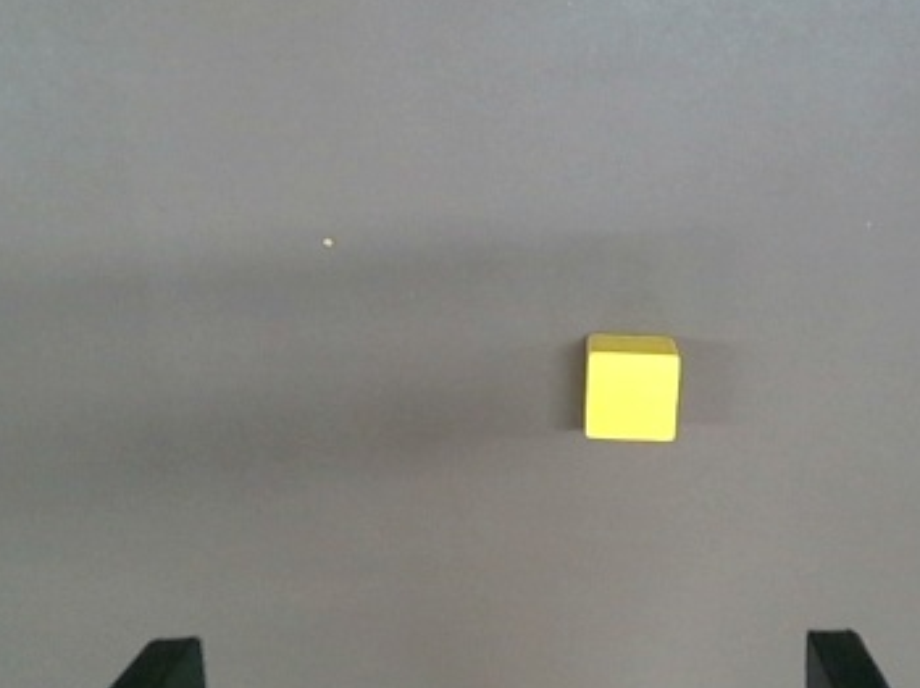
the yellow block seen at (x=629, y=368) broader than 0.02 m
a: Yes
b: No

a

